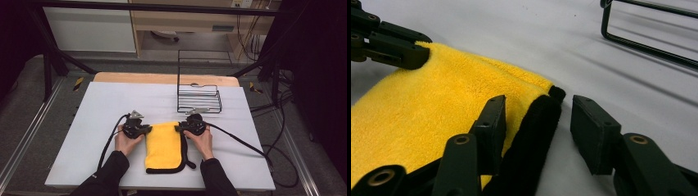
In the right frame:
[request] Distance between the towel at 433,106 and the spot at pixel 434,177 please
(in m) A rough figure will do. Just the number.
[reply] 0.08
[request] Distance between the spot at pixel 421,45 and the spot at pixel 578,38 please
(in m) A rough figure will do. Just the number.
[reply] 0.13
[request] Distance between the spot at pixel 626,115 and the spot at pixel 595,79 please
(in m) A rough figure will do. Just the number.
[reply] 0.03
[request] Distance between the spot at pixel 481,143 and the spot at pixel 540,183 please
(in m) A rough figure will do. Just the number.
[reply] 0.05
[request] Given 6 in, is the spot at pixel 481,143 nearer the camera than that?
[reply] yes
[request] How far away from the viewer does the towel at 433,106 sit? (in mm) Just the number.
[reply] 128
